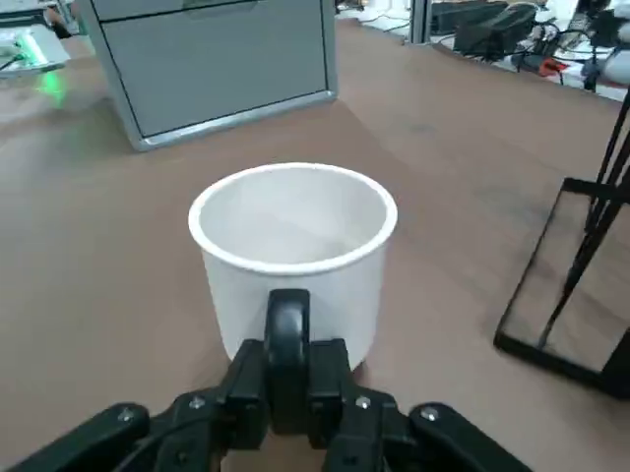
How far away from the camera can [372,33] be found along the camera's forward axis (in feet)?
3.748

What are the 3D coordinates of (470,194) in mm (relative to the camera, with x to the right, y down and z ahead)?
(154, -47, 386)

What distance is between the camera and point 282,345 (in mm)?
118

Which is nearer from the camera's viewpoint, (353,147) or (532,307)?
(532,307)

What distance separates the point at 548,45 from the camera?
2.364 feet

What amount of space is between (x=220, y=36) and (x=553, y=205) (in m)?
0.475

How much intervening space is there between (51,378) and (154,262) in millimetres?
119

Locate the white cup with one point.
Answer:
(293,258)

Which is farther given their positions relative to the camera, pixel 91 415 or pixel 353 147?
pixel 353 147

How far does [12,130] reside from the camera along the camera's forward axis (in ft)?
2.270

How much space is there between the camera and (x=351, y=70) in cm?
81.9

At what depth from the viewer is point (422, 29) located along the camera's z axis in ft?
3.115

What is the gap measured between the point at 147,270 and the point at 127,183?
0.194m

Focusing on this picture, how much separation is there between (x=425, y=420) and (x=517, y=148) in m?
0.447

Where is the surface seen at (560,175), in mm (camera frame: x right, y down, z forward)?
(257, -69, 400)

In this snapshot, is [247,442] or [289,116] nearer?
[247,442]

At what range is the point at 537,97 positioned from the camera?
1.934 feet

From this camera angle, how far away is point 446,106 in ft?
1.945
